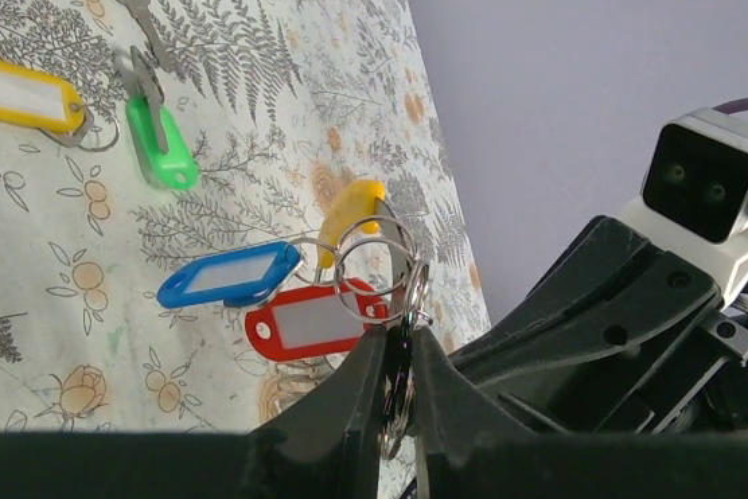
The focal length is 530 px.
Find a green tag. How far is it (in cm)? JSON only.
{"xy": [174, 168], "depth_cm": 24.0}
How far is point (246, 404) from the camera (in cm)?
26.4
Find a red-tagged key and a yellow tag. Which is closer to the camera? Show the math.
Red-tagged key: pixel (306, 323), depth ≈ 16.4 cm
Yellow tag: pixel (16, 94), depth ≈ 18.6 cm
Depths: 16.4 < 18.6
Closer: red-tagged key
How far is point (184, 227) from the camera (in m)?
0.25
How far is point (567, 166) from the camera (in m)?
0.74
